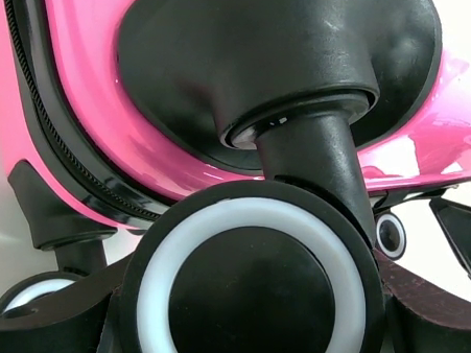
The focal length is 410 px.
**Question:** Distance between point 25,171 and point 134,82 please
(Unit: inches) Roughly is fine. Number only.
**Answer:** 5

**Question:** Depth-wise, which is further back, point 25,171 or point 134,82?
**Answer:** point 25,171

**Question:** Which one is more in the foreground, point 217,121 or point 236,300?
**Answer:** point 236,300

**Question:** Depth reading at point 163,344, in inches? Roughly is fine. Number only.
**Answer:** 4

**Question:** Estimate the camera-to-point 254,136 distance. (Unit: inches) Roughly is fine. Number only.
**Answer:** 5

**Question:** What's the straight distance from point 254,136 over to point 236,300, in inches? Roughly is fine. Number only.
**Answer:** 2

